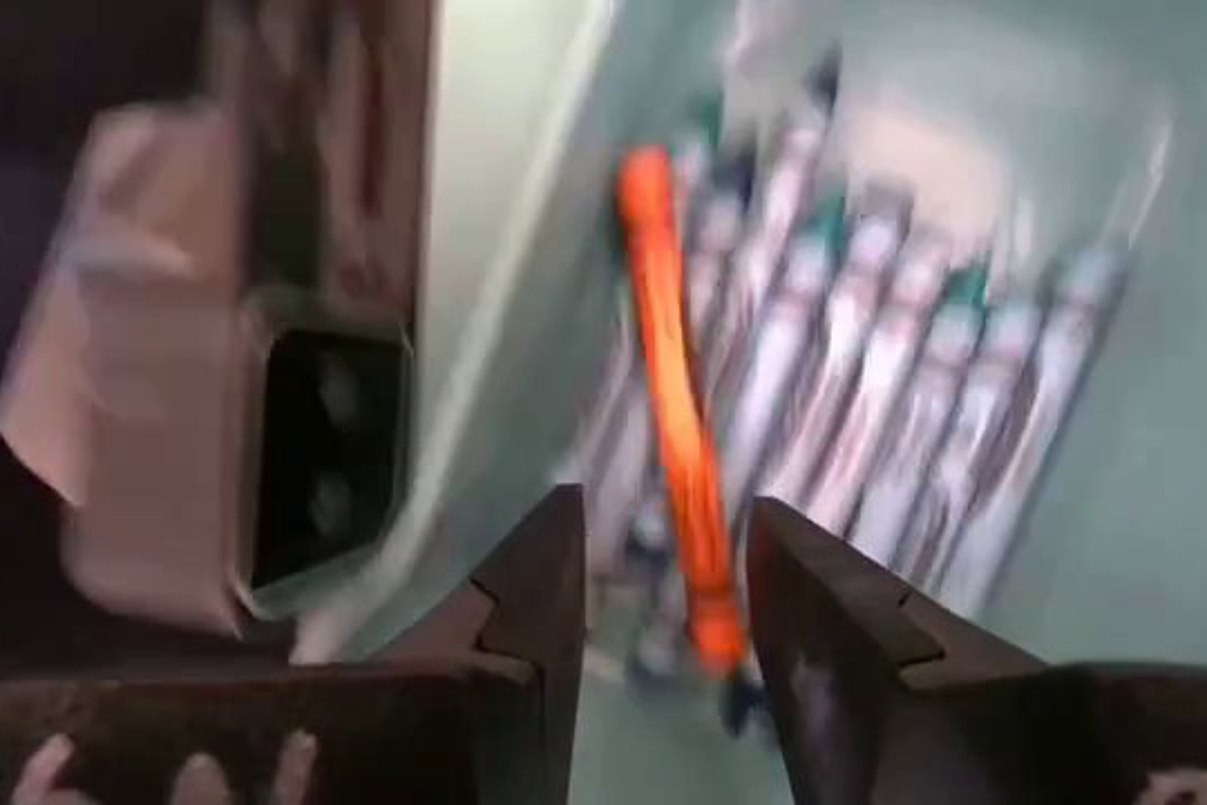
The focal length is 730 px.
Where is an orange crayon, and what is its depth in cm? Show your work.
Position in the image: (676, 497)
Endpoints: (637, 149), (724, 680)
Size in the image = √((724 - 637)² + (680 - 149)²) = 538 px
Physical size ≈ 9.0 cm
Distance = focal length × physical size / size in the image = 730 × 9.0 / 538 = 12.2 cm
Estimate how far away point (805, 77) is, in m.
0.121
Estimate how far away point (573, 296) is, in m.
0.119
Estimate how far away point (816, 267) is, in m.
0.118
